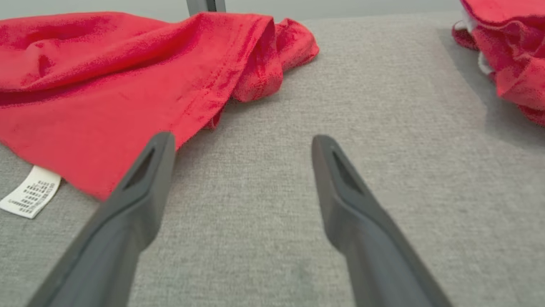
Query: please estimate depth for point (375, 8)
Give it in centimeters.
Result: It's 62.1 centimeters away.
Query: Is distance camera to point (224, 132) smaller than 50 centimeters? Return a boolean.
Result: true
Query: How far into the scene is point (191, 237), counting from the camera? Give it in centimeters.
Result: The depth is 15.8 centimeters.
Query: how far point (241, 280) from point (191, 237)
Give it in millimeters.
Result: approx 31 millimeters
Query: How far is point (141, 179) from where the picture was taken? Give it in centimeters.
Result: 8.6 centimeters, roughly.
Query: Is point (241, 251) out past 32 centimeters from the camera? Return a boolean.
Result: false
